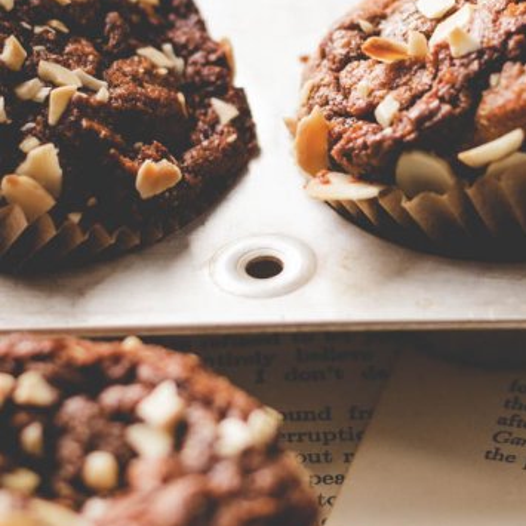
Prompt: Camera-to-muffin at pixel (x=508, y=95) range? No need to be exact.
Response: 31 cm

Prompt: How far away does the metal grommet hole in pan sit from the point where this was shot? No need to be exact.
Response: 33 cm

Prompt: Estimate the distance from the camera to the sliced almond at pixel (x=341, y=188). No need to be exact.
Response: 32 cm

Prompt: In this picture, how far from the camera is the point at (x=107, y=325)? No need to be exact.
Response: 31 cm

